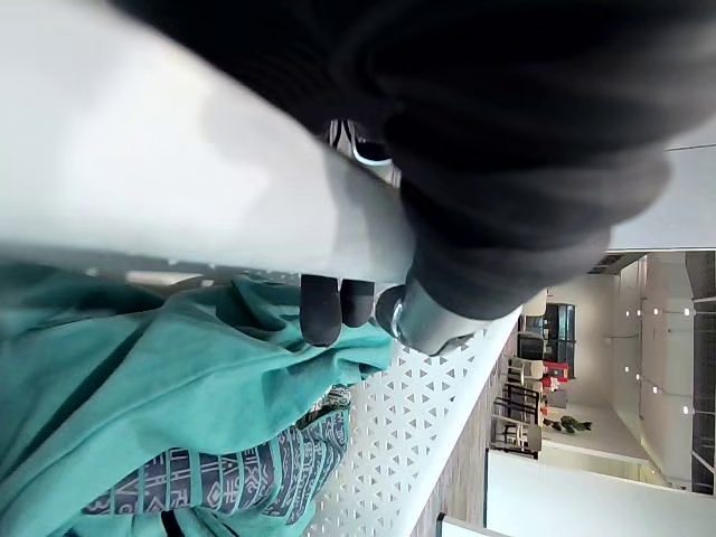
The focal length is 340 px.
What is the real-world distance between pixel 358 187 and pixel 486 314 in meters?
0.042

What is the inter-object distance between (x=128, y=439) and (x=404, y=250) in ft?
0.363

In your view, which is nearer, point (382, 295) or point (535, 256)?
point (535, 256)

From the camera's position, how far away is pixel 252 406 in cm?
14.8

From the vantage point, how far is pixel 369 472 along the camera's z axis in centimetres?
23.8

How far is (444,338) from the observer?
3.73 inches

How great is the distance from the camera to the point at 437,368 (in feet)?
0.726

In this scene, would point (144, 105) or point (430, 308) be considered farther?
point (430, 308)

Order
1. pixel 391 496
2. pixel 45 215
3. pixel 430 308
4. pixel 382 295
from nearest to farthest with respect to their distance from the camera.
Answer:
pixel 45 215
pixel 430 308
pixel 382 295
pixel 391 496

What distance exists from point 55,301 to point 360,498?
215 mm

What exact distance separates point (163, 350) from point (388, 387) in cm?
15.0

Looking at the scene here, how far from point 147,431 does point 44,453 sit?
0.027 metres

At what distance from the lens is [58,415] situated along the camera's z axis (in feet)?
0.360

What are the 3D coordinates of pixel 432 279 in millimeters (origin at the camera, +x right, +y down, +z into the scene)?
(15, 0, 77)

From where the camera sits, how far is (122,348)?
12.6cm

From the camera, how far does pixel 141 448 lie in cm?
11.8

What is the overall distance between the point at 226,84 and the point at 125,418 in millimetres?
114

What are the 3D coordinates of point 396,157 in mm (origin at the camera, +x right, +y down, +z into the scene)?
(5, -22, 60)

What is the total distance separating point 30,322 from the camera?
0.113 metres

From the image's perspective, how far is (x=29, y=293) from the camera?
0.370 feet

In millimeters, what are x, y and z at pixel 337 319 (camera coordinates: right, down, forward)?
(-11, 15, 127)

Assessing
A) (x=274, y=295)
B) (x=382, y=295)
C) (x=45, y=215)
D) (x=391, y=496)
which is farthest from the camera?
(x=391, y=496)

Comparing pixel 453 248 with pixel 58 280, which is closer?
pixel 453 248
